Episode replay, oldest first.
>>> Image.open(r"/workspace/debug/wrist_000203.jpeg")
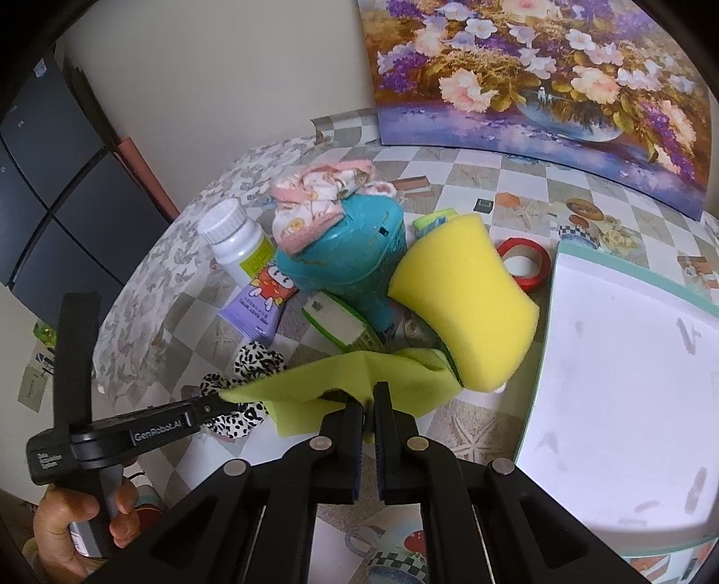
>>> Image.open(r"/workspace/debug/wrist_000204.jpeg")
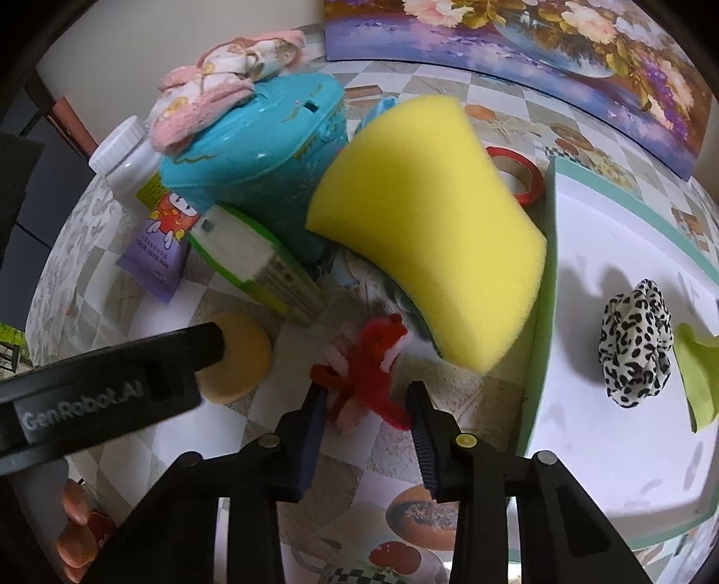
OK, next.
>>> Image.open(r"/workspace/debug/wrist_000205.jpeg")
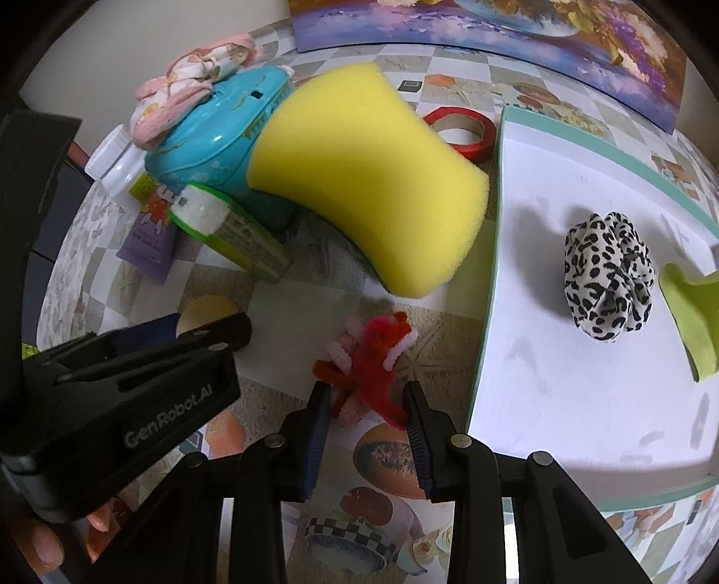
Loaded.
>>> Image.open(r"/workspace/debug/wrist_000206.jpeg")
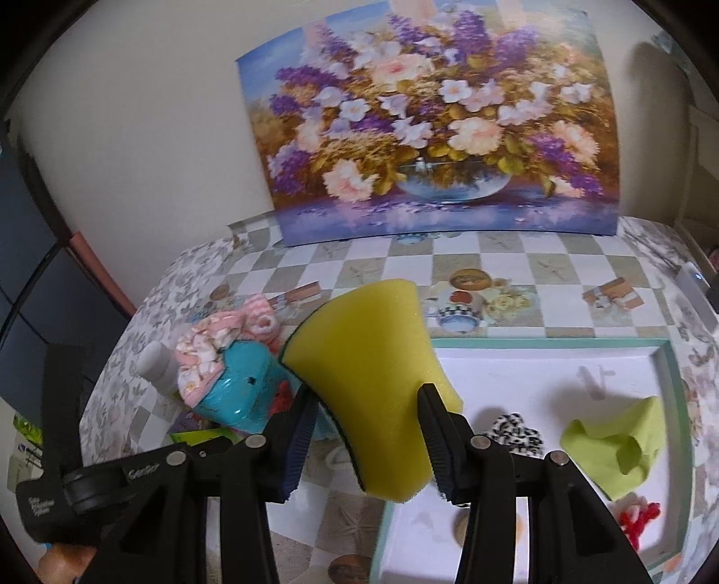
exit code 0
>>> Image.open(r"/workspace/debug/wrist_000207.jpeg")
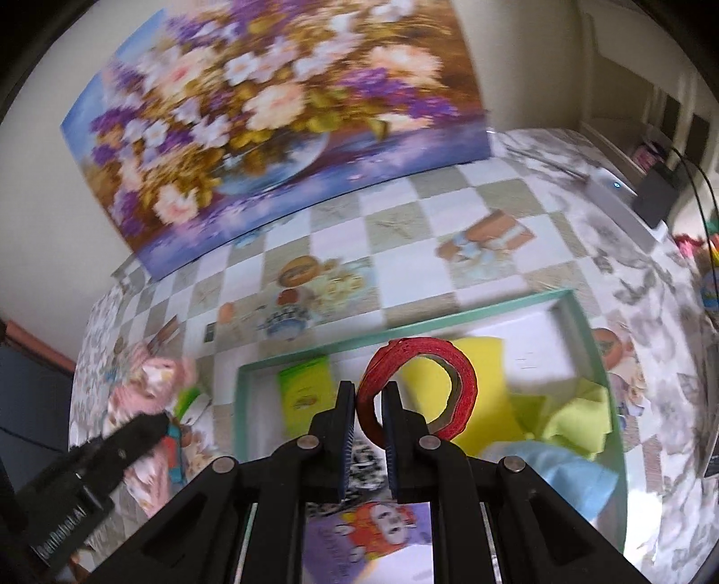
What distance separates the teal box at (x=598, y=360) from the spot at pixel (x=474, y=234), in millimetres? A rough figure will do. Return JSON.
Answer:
{"value_mm": 166}
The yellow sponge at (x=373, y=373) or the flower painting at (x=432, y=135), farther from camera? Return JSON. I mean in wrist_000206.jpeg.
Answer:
{"value": "flower painting"}
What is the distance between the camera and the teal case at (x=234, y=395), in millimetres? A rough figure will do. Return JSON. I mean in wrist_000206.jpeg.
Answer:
{"value_mm": 204}
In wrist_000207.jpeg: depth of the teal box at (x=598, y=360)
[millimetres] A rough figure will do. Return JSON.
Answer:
{"value_mm": 146}
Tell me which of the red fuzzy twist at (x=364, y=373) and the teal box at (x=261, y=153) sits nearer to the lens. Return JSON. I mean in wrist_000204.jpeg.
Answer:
{"value": "teal box"}
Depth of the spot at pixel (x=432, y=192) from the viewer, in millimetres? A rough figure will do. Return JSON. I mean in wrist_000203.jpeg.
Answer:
{"value_mm": 309}
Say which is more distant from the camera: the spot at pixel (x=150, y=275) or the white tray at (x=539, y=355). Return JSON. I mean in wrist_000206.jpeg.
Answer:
{"value": "spot at pixel (x=150, y=275)"}
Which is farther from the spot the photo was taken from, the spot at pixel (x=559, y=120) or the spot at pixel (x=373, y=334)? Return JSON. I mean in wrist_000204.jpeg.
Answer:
{"value": "spot at pixel (x=559, y=120)"}
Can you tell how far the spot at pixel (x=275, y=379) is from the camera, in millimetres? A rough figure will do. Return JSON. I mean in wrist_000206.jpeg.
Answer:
{"value_mm": 239}
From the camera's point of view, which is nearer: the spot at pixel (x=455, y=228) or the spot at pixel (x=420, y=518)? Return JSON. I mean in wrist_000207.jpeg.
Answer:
{"value": "spot at pixel (x=420, y=518)"}
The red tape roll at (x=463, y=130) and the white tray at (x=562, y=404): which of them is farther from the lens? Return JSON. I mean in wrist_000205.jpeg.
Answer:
{"value": "red tape roll"}
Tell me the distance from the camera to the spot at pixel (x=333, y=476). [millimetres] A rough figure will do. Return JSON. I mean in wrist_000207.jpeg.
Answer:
{"value_mm": 68}
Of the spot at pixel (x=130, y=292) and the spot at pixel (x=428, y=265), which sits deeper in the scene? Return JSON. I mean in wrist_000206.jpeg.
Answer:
{"value": "spot at pixel (x=130, y=292)"}
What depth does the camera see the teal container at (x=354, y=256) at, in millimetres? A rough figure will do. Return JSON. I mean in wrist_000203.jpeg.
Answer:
{"value_mm": 163}
